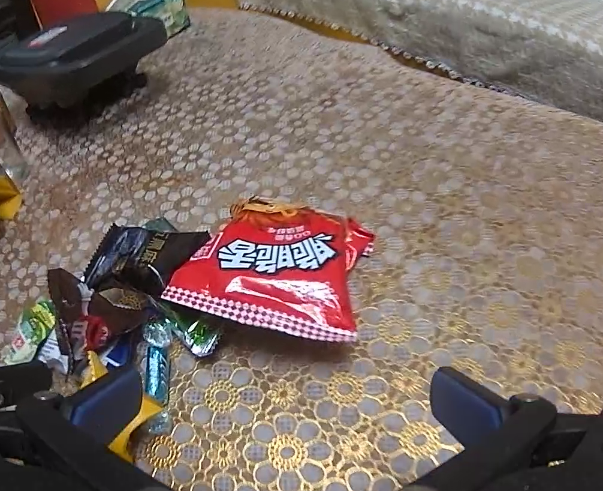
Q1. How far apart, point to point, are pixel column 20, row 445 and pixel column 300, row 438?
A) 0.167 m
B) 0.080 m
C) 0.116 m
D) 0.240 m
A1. A

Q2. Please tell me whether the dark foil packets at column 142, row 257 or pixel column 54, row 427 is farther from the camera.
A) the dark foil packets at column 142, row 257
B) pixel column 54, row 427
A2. A

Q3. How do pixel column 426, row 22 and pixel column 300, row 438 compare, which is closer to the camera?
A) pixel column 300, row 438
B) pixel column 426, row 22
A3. A

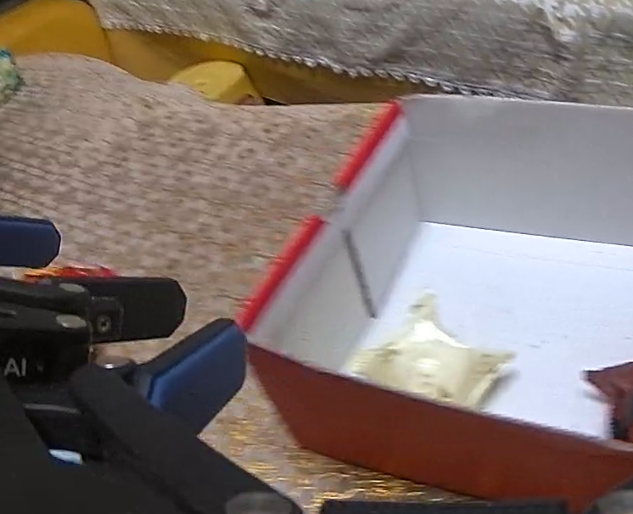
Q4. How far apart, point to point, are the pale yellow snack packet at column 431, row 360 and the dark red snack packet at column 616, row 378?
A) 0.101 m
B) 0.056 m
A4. A

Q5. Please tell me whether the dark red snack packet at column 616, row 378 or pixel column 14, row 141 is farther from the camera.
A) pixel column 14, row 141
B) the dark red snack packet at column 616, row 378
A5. A

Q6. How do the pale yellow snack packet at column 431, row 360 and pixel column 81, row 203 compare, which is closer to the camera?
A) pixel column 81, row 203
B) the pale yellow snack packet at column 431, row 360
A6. B

